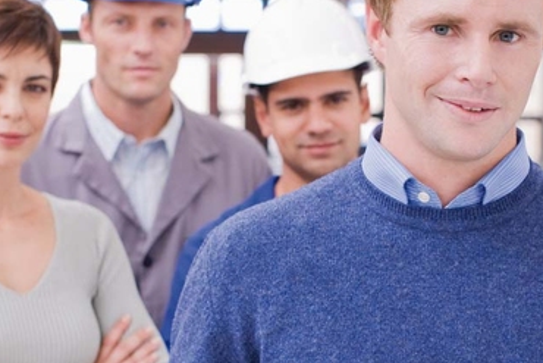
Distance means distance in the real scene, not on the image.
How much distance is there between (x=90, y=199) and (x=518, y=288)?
4.97 ft

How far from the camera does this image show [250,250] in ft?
4.28

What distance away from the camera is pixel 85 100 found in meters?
2.75

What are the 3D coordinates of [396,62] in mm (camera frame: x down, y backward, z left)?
(-128, -1266, -135)

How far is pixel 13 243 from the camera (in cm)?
208

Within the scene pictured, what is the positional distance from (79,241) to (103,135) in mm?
561

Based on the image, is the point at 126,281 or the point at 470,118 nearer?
the point at 470,118

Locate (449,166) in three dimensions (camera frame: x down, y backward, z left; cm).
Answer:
(-2, -127, -19)

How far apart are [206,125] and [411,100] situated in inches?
62.1

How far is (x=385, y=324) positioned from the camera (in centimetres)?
124

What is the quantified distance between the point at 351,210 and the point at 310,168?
932 mm

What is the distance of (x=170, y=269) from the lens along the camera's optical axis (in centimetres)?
256

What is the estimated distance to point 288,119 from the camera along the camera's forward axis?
7.47 feet

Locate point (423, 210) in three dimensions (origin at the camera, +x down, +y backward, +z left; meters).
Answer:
(0.03, -1.26, -0.16)

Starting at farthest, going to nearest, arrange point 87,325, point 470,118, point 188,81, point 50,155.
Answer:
1. point 188,81
2. point 50,155
3. point 87,325
4. point 470,118

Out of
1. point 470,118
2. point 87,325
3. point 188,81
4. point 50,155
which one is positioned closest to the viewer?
point 470,118

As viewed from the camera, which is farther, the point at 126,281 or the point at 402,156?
the point at 126,281

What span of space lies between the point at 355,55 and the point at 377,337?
112cm

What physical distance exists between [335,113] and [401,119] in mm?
964

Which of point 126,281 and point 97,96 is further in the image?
point 97,96

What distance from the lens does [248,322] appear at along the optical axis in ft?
4.27

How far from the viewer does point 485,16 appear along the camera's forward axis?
1213 mm

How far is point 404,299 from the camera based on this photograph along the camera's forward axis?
123cm
